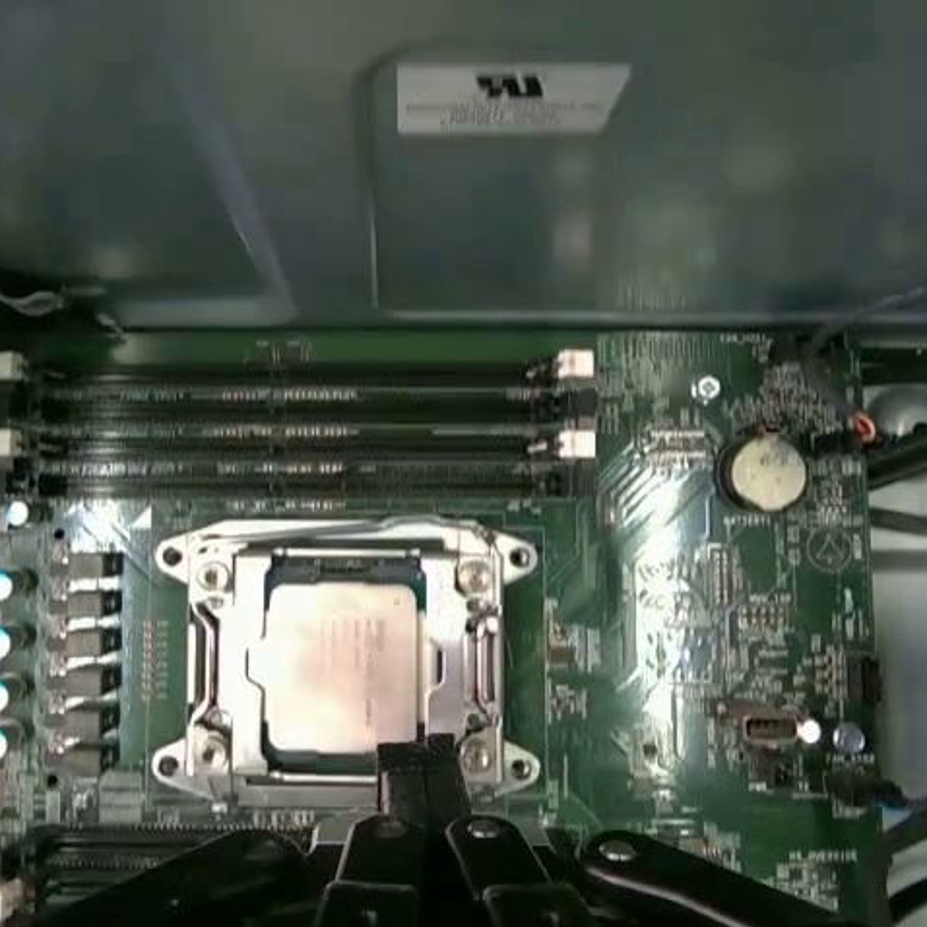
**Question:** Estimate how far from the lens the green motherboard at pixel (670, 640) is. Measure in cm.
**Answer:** 20.7 centimeters

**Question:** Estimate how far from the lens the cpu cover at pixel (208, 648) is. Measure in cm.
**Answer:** 20.3 centimeters

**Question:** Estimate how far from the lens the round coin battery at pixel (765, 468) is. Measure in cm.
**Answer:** 20.4 centimeters

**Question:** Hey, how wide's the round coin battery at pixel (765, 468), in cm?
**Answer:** 2.4 centimeters

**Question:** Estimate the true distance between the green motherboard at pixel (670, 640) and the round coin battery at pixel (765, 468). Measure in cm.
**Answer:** 5.3 centimeters

